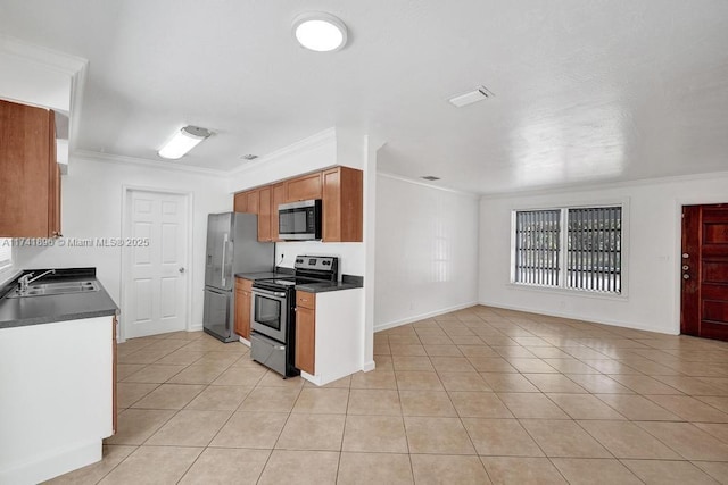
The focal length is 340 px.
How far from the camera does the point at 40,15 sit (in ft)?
5.46

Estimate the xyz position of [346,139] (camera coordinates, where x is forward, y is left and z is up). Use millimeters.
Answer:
(3377, 177, 1037)

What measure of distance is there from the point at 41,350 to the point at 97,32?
1.82m

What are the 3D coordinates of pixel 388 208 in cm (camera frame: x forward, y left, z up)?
(532, -39, 54)

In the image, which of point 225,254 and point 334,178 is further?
point 225,254

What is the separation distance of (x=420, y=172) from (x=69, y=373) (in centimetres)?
451

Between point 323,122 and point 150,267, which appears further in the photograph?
point 150,267

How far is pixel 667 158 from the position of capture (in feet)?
13.8

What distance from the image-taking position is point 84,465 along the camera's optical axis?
207 centimetres

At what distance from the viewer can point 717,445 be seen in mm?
2395

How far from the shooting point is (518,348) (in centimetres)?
453

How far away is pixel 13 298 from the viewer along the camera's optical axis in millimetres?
2523

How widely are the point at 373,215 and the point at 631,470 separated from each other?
2828 millimetres

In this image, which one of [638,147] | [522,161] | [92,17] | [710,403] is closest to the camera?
[92,17]

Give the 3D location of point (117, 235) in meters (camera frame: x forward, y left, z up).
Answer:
(4.41, 3.22, 0.09)

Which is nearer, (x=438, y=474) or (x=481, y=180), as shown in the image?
(x=438, y=474)

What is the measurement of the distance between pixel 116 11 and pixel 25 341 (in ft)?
6.08

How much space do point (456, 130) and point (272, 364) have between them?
302 cm

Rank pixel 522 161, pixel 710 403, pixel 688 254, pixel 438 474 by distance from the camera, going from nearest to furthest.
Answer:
pixel 438 474, pixel 710 403, pixel 522 161, pixel 688 254

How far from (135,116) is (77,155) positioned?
1.90m

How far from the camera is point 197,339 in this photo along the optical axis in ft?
15.4

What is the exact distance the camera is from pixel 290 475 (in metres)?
2.02

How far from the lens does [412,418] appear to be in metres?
2.69
